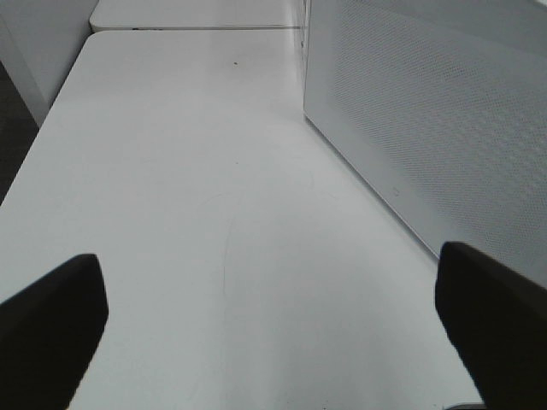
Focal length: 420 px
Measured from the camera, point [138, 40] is 686 millimetres away.
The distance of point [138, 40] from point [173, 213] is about 368 millimetres.
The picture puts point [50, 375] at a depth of 94 millimetres.
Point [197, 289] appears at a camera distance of 397 millimetres.
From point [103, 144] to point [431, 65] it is 390 millimetres.
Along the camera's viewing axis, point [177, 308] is 385 millimetres out.
